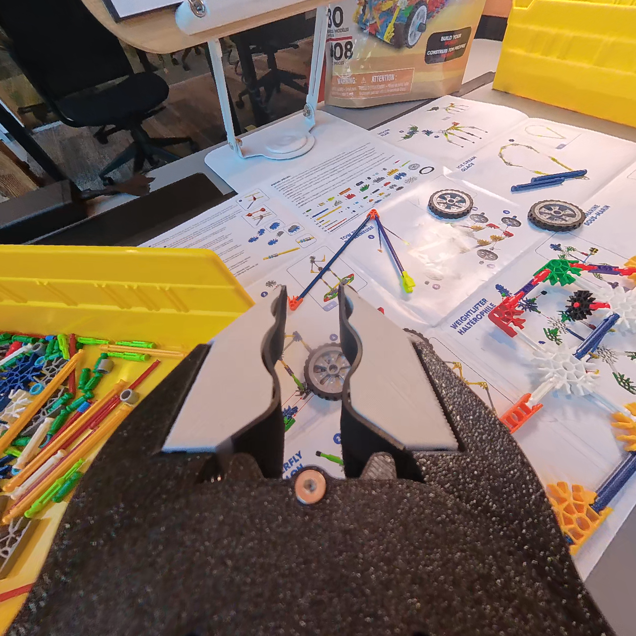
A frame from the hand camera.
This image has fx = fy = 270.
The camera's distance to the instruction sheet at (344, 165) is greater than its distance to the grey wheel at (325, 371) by 161 mm.
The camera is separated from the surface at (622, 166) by 303 mm.
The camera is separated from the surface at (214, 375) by 82 mm.
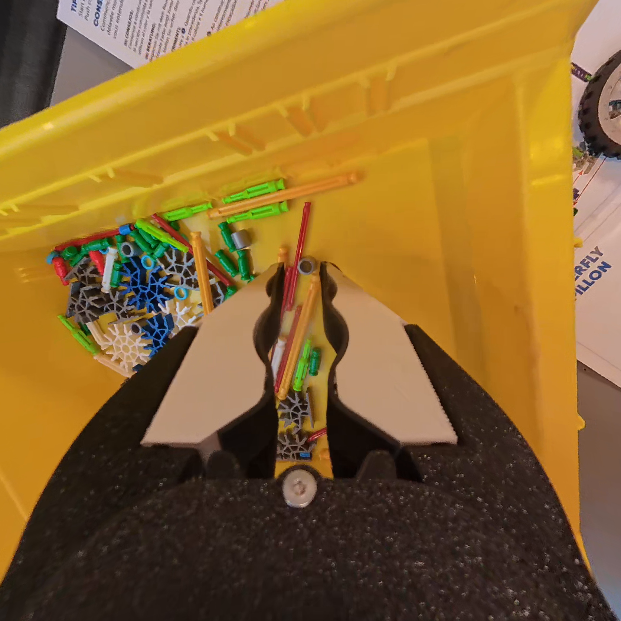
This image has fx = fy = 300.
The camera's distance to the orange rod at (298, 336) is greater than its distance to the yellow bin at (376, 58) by 110 mm.
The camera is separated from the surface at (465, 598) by 42 mm.
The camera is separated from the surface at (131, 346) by 208 mm.
